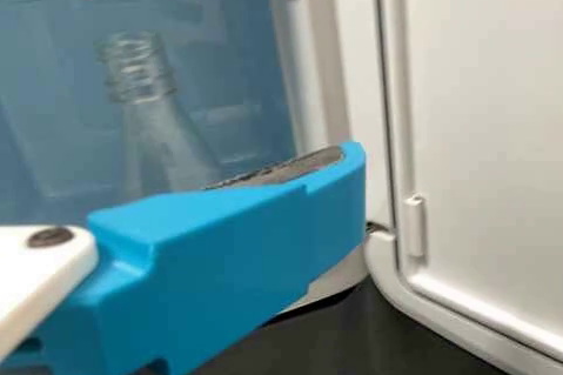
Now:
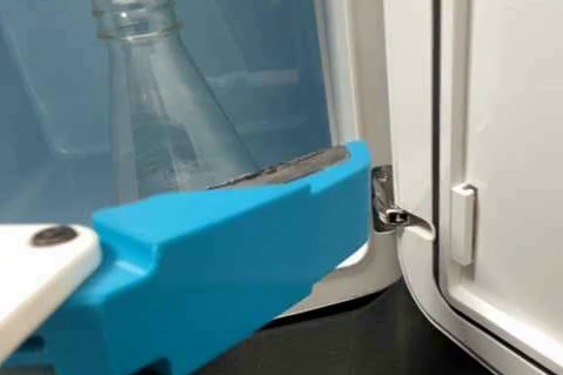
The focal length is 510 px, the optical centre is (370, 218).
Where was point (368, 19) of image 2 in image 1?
[331, 79]
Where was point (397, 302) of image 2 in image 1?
[368, 295]
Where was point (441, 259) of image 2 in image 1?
[401, 254]
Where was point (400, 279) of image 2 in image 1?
[367, 276]
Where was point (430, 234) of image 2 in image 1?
[390, 235]
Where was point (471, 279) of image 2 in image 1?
[426, 267]
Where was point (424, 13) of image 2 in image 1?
[373, 76]
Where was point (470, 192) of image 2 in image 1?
[418, 201]
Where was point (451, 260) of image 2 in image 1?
[408, 254]
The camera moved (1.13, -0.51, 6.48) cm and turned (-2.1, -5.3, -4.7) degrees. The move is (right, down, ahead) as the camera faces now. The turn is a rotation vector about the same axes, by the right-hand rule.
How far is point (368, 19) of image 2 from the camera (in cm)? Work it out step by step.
Match in image 1: (331, 79)
Lens distortion: small
With the camera's turn undone = (331, 79) rotated by (2.1, 5.3, 4.7) degrees = (390, 58)
Parallax in y = 58 - 19 = 39 px
Pixels from centre = 58 - 218 = -160 px
Depth = (focal length * move down - pixels from centre * move ahead) / parallax = (510 * (-0.51) - (-160) * 6.48) / 39 = (-260.1 - (-1036.8)) / 39 = 776.7 / 39 = 19.9 cm
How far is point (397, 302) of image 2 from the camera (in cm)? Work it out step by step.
Match in image 1: (368, 295)
Lens distortion: small
With the camera's turn undone = (368, 295) rotated by (2.1, 5.3, 4.7) degrees = (410, 278)
Parallax in y = 278 - 302 = -24 px
Pixels from centre = 278 - 218 = 60 px
Depth = (focal length * move down - pixels from centre * move ahead) / parallax = (510 * (-0.51) - 60 * 6.48) / (-24) = (-260.1 - 388.8) / (-24) = -648.9 / (-24) = 27.0 cm
